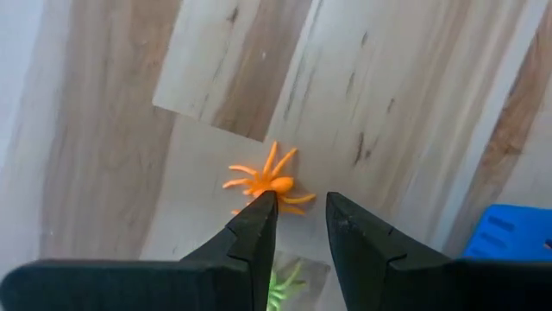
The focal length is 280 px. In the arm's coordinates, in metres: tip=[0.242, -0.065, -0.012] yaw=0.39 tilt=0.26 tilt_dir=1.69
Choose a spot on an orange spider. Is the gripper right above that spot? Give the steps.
Orange spider: pixel (267, 182)
Spot straight below the gripper: (303, 205)
Gap right in the image ~ -0.013 m
Gap up in the image ~ 0.010 m
Image right, in the arm's axes = (cos(yaw), sin(yaw)) = (cos(0.39), sin(0.39)) = (0.925, 0.380)
Image up, in the arm's axes = (-sin(yaw), cos(yaw)) = (-0.380, 0.925)
Move = gap right * image right + gap up * image up = -0.013 * (0.925, 0.380) + 0.010 * (-0.380, 0.925) = (-0.016, 0.004) m
New position = tip + move = (0.242, -0.065) + (-0.016, 0.004) = (0.226, -0.061) m
Length of the move = sqrt((-0.016)**2 + 0.004**2) = 0.016 m
Lined up (within 0.02 m)? 0.016 < 0.02, so yes
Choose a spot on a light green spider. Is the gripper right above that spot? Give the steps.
Light green spider: pixel (286, 288)
Spot straight below the gripper: (303, 205)
Gap right in the image ~ -0.006 m
Gap up in the image ~ -0.036 m
Image right, in the arm's axes = (cos(yaw), sin(yaw)) = (cos(0.39), sin(0.39)) = (0.925, 0.380)
Image up, in the arm's axes = (-sin(yaw), cos(yaw)) = (-0.380, 0.925)
Move = gap right * image right + gap up * image up = -0.006 * (0.925, 0.380) + (-0.036) * (-0.380, 0.925) = (0.008, -0.036) m
New position = tip + move = (0.242, -0.065) + (0.008, -0.036) = (0.250, -0.101) m
Length of the move = sqrt(0.008**2 + (-0.036)**2) = 0.037 m
Lined up (within 0.02 m)? 0.037 >= 0.02, so no
